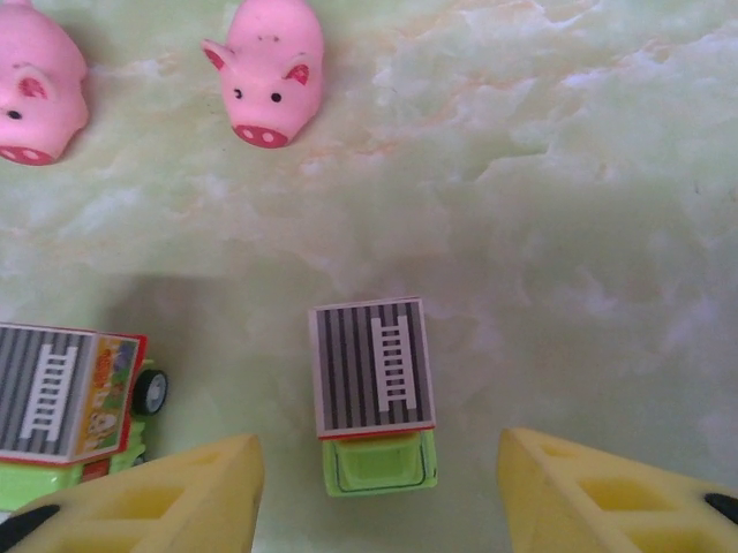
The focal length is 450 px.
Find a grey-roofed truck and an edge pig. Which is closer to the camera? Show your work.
Grey-roofed truck: at (370, 394), depth ≈ 10.0 cm
Edge pig: at (35, 85), depth ≈ 13.1 cm
Comparison: 10.0 < 13.1
Closer: grey-roofed truck
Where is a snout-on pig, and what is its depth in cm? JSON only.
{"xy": [268, 70], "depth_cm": 12.9}
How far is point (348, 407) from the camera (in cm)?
10.0
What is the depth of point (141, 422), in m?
0.128
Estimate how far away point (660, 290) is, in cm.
13.9
